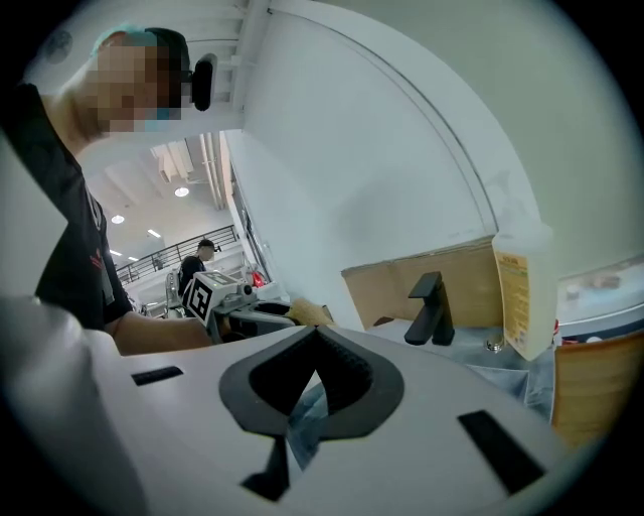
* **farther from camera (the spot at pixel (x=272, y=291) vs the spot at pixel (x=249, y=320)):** The spot at pixel (x=272, y=291)
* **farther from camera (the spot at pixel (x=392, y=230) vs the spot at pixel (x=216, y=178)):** The spot at pixel (x=216, y=178)
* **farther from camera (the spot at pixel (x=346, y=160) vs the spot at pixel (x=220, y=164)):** The spot at pixel (x=220, y=164)
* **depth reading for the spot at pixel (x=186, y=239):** 5.14 meters
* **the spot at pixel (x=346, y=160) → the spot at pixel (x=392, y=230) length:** 0.30 meters
